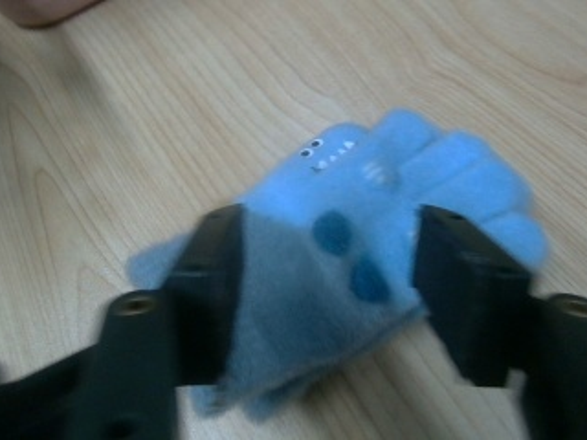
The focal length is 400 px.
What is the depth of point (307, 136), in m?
0.18
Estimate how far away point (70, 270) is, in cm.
16.3
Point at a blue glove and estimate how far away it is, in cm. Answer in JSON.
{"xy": [331, 297], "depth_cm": 12.2}
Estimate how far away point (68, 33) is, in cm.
22.4
